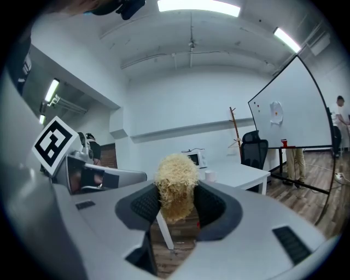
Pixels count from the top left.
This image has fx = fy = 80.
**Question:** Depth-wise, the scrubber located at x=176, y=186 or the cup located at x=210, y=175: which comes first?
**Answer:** Between the scrubber located at x=176, y=186 and the cup located at x=210, y=175, the one that comes first in depth is the scrubber.

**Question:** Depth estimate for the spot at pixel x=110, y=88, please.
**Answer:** The spot at pixel x=110, y=88 has a depth from the camera of 122.3cm.

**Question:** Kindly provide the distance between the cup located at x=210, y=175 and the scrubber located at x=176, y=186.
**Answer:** The scrubber located at x=176, y=186 lies at a distance from the cup located at x=210, y=175 of about 63.8cm.

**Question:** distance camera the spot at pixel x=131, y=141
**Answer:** The spot at pixel x=131, y=141 appears at a camera distance of 162.4cm.

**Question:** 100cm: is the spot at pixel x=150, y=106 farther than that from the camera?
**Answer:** Yes

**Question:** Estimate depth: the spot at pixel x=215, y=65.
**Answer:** The spot at pixel x=215, y=65 is at a depth of 165.4cm.

